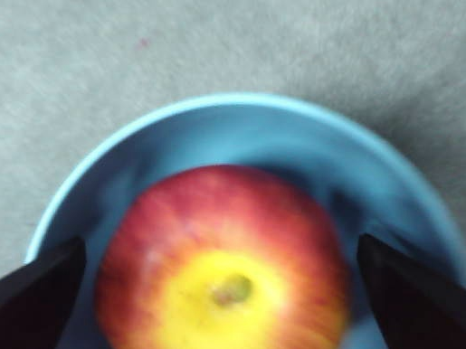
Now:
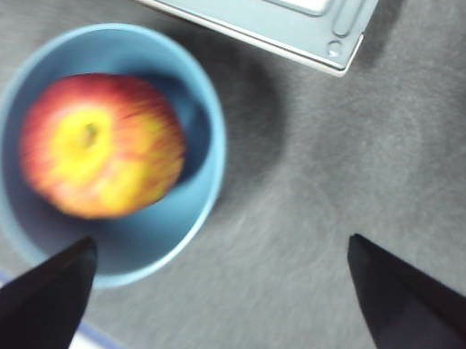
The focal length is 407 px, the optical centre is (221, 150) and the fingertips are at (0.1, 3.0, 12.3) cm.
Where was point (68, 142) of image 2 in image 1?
[199, 290]
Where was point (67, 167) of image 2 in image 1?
[180, 336]
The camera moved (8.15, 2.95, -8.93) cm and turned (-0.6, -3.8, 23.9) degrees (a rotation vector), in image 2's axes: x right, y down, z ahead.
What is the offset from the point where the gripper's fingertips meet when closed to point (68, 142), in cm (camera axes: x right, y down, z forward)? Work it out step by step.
In image 1: (199, 290)
Lens distortion: small
With the camera's turn undone = (199, 290) rotated by (0.6, 3.8, -23.9) degrees = (283, 277)
Parallax in x = 283 − 68 = 215 px
Pixels from centre = 283 − 221 = 62 px
Depth = (focal length × move right − pixels from centre × move ahead) ÷ parallax = (407 × 8.15 − 62 × (-8.93)) ÷ 215 = (3317.05 − (-553.66)) ÷ 215 = 3870.71 ÷ 215 = 18.0 cm
Right of the camera = (x − centre x) × depth ÷ focal length = (68 − 221) × 18.0 ÷ 407 = -6.8 cm
Down from the camera = (y − centre y) × depth ÷ focal length = (142 − 150) × 18.0 ÷ 407 = -0.4 cm
Offset = (right, down, depth) − fingertips = (-6.8, -0.4, 18.0) − (0.1, 3.0, 12.3) = (-6.9, -3.4, 5.7) cm
Is that point where the fingertips would close? no
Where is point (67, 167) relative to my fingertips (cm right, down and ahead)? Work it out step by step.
In image 1: (180, 336)
Lens distortion: small
With the camera's turn undone = (180, 336) rotated by (0.6, 3.8, -23.9) degrees = (284, 326)
Parallax in x = 284 − 67 = 217 px
Pixels from centre = 284 − 221 = 63 px
Depth = (focal length × move right − pixels from centre × move ahead) ÷ parallax = (407 × 8.15 − 63 × (-8.93)) ÷ 217 = (3317.05 − (-562.59)) ÷ 217 = 3879.64 ÷ 217 = 17.9 cm
Right of the camera = (x − centre x) × depth ÷ focal length = (67 − 221) × 17.9 ÷ 407 = -6.8 cm
Down from the camera = (y − centre y) × depth ÷ focal length = (167 − 150) × 17.9 ÷ 407 = 0.7 cm
Offset = (right, down, depth) − fingertips = (-6.8, 0.7, 17.9) − (0.1, 3.0, 12.3) = (-6.9, -2.3, 5.6) cm
Is that point where the fingertips would close? no
